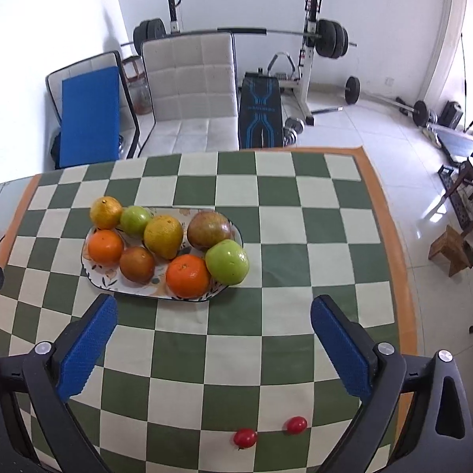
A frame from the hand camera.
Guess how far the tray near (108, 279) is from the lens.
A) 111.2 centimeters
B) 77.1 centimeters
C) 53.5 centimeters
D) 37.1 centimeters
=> D
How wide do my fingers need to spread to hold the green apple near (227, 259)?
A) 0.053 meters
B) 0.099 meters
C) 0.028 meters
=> A
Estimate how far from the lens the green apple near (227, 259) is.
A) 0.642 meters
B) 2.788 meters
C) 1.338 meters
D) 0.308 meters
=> D
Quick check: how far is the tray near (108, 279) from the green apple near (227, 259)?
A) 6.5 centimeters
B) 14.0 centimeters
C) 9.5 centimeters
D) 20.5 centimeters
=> D
